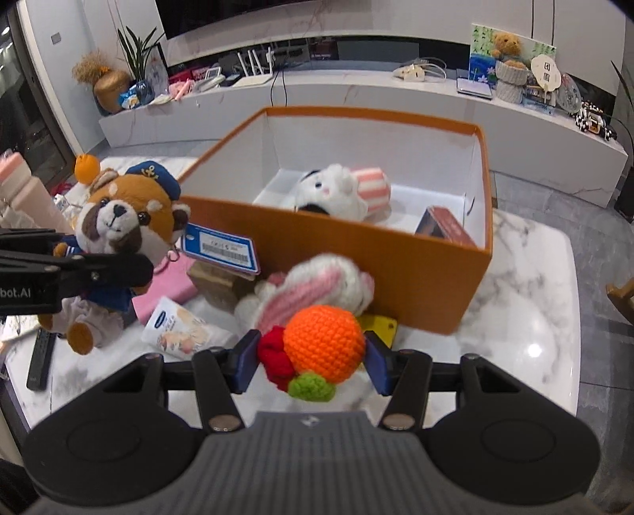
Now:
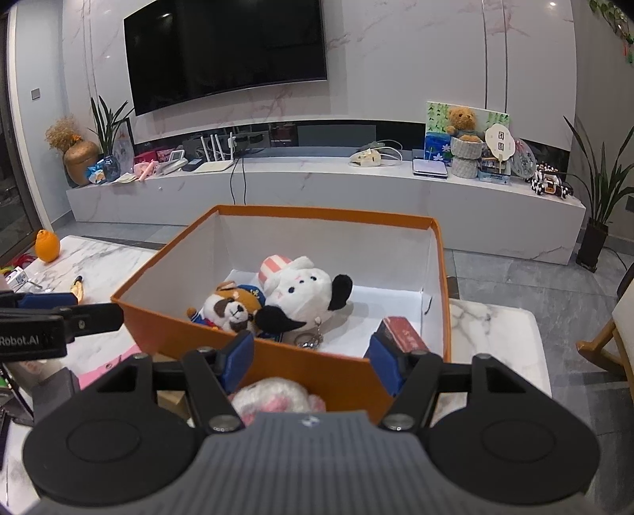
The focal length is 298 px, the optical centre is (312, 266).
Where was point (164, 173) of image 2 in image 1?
[201, 91]
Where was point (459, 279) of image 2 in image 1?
[500, 201]
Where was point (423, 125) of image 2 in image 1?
[467, 46]
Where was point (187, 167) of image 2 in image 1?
[225, 83]
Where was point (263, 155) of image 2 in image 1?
[304, 68]
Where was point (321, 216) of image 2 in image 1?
[369, 116]
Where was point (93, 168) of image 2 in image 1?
[125, 94]
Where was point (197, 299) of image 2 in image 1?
[249, 193]
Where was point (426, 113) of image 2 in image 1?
[470, 35]
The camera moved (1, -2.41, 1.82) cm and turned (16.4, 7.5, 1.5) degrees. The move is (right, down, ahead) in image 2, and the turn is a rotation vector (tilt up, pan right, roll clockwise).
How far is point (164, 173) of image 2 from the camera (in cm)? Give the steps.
Match in image 1: (201, 91)
Lens distortion: too large to triangulate
Estimated depth ≈ 146.1 cm
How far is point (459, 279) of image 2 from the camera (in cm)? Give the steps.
Match in image 1: (500, 201)
Lens distortion: too large to triangulate
Estimated depth ≈ 103.4 cm
